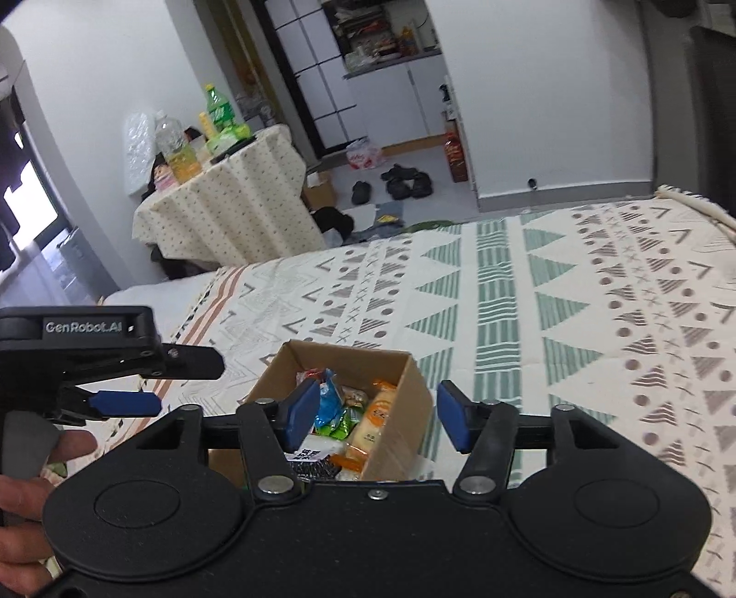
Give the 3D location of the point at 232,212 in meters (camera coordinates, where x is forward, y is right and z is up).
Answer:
(0.863, -0.398, 0.248)

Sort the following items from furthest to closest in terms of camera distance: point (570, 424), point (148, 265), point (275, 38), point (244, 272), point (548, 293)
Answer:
point (275, 38) → point (148, 265) → point (244, 272) → point (548, 293) → point (570, 424)

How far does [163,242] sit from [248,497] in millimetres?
1003

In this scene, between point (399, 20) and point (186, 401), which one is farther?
point (399, 20)

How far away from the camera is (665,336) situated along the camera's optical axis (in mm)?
296

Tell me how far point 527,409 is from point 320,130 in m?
3.384

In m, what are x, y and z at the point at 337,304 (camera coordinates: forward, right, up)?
(0.577, -0.067, -0.004)

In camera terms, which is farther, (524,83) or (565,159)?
(565,159)

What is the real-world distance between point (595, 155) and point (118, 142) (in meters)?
2.352

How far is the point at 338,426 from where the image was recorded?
0.331 metres

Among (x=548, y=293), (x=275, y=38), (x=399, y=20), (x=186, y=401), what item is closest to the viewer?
(x=548, y=293)

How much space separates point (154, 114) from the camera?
1371 millimetres

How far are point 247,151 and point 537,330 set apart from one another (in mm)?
836

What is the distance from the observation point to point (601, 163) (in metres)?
1.221

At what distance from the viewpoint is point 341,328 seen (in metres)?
0.525

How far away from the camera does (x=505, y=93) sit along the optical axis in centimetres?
115.0

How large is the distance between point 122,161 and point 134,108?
320 mm

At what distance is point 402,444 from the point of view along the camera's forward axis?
27.3 cm

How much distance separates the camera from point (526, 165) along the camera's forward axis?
4.441 feet

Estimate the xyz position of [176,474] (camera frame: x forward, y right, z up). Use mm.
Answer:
(53, -39, -34)

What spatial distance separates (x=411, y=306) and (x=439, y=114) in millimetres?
2346

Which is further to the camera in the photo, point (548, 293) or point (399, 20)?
point (399, 20)

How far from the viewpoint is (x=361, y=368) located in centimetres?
34.2
